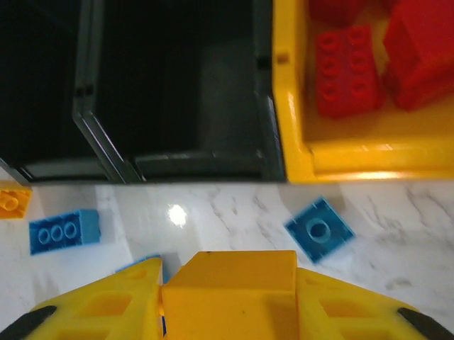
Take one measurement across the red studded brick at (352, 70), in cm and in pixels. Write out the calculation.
Physical span ≈ 3.2 cm
Opposite edges: (316, 77), (374, 67)
Span in pixels = sqrt((374 - 316)^2 + (77 - 67)^2) = 59 px
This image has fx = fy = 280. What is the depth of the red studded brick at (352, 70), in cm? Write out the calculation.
Depth = focal length * physical span / span in pixels = 280 * 3.2 / 59 = 15.2 cm
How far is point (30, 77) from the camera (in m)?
0.253
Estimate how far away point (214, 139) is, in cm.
22.6
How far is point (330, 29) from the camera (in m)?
0.204
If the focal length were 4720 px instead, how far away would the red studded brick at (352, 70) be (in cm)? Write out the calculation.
Depth = focal length * physical span / span in pixels = 4720 * 3.2 / 59 = 256.0 cm
